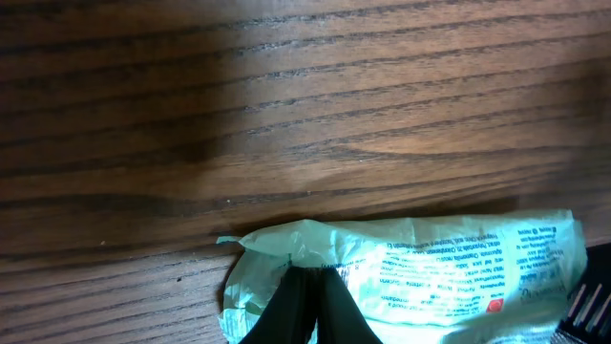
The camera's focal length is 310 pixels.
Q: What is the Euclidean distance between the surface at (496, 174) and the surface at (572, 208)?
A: 6.4 centimeters
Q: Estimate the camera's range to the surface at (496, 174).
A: 12.4 centimeters
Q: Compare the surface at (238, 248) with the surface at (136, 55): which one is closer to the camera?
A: the surface at (136, 55)
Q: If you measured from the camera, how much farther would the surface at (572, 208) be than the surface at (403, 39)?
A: 6.3 centimeters
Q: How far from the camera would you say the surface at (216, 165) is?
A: 8.4 centimeters
